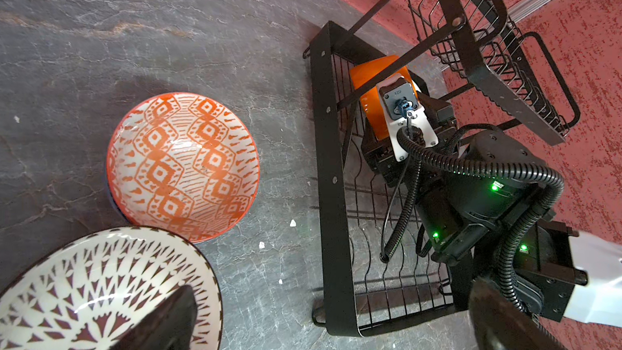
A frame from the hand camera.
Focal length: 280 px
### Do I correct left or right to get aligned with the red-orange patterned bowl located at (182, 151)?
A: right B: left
B

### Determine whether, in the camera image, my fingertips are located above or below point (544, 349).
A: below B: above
B

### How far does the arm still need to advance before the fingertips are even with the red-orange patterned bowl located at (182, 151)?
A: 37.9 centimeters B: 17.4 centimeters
B

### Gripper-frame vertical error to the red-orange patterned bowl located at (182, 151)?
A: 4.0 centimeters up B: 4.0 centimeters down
B

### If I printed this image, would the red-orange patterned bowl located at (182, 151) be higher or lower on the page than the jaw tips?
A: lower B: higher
B

